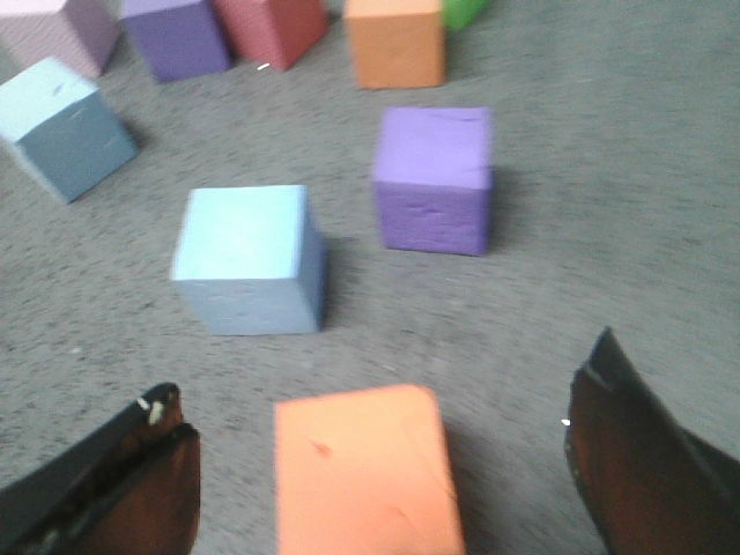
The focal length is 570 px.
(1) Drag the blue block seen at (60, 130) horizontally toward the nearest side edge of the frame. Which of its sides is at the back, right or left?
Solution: Right
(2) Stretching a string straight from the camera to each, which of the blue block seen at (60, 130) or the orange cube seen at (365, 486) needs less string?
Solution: The orange cube
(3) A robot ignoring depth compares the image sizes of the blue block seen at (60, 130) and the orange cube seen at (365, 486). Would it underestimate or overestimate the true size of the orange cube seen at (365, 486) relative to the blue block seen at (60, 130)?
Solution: Overestimate
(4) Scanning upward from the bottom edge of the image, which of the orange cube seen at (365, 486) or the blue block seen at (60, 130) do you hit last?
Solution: The blue block
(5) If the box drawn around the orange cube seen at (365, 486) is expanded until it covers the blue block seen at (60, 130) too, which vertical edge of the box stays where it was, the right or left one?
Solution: Right
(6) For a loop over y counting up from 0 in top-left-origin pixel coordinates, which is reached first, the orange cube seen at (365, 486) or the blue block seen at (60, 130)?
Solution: The blue block
